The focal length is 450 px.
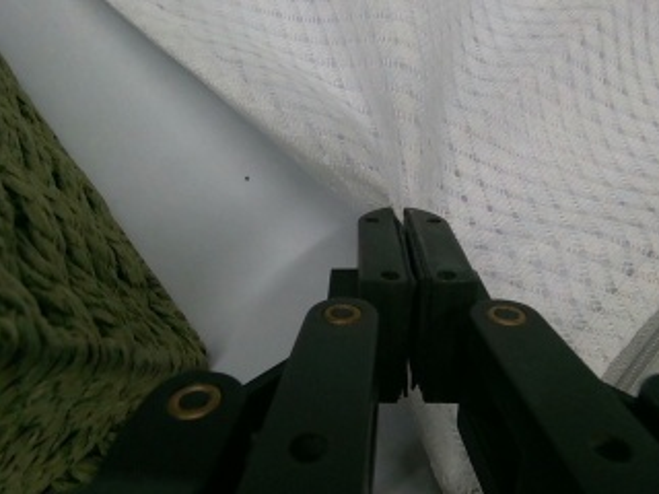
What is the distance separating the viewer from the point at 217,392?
0.06 m

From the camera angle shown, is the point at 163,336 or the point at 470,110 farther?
the point at 470,110

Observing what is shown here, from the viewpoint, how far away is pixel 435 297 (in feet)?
0.26

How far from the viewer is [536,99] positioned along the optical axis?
134mm

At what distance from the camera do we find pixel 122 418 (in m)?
0.10

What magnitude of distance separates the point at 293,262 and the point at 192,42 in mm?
79

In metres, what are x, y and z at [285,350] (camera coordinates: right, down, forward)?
(-0.011, 0.027, 0.119)

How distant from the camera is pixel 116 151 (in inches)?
5.50

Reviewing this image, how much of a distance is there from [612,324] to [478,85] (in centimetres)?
7.4

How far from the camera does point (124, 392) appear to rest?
3.47 inches

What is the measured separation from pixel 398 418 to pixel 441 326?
37 mm

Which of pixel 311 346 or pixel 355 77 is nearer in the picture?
pixel 311 346

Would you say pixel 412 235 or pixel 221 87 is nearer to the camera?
pixel 412 235

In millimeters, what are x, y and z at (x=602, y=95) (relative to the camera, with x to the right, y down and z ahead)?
(85, -47, 131)

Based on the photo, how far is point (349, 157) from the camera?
0.383 ft

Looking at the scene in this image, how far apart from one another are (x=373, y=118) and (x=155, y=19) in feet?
0.27

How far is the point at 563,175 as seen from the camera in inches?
4.97

